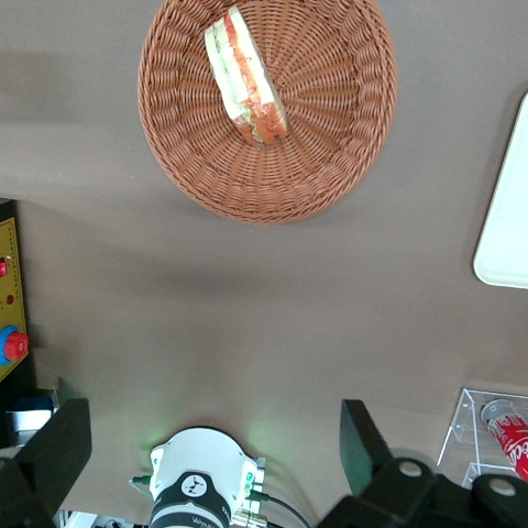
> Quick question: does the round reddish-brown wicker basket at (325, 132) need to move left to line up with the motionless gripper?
yes
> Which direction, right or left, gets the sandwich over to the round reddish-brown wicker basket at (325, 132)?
right
